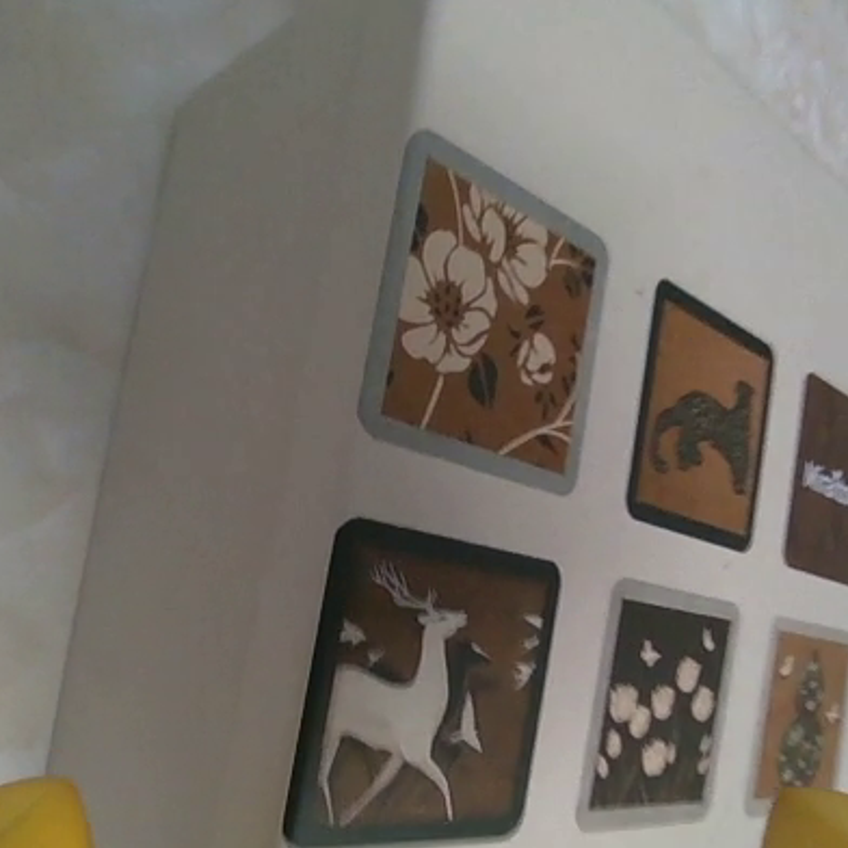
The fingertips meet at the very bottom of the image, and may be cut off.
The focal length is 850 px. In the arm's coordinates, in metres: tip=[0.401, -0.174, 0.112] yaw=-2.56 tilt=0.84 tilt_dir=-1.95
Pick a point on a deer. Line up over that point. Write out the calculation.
Deer: pixel (392, 717)
Spot straight below the gripper: (364, 802)
Gap right in the image ≈ 0.004 m
Gap up in the image ≈ 0.010 m
Image right, in the arm's axes = (cos(yaw), sin(yaw)) = (cos(-2.56), sin(-2.56)) = (-0.836, -0.549)
Image up, in the arm's axes = (-sin(yaw), cos(yaw)) = (0.549, -0.836)
Move = gap right × image right + gap up × image up = 0.004 × (-0.836, -0.549) + 0.010 × (0.549, -0.836) = (0.002, -0.011) m
Target = tip + move = (0.401, -0.174) + (0.002, -0.011) = (0.403, -0.185) m
Distance to move = √(0.002² + (-0.011)²) = 0.011 m
Already lined up (within 0.02 m)? 0.011 < 0.02, so yes
